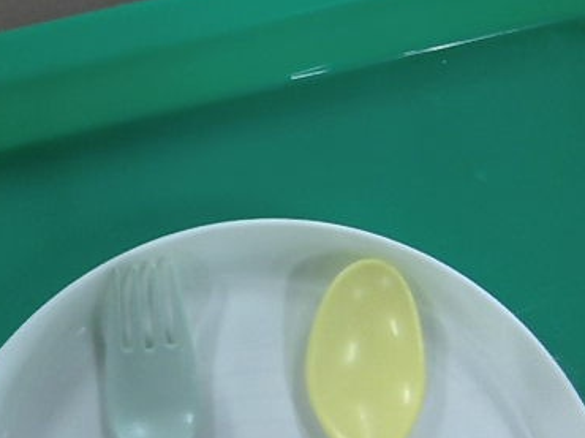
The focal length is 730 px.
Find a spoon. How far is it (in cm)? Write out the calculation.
Location: (369, 378)
Endpoints: (315, 413), (419, 413)
Size in the image = 419 - 315 = 104 px
Real size: about 2.9 cm
Depth = focal length * real size / size in the image = 730 * 2.9 / 104 = 20.4 cm
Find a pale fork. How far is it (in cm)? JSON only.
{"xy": [155, 396], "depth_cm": 20.1}
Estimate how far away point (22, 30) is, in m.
0.20
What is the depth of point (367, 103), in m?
0.23
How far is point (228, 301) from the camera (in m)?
0.21
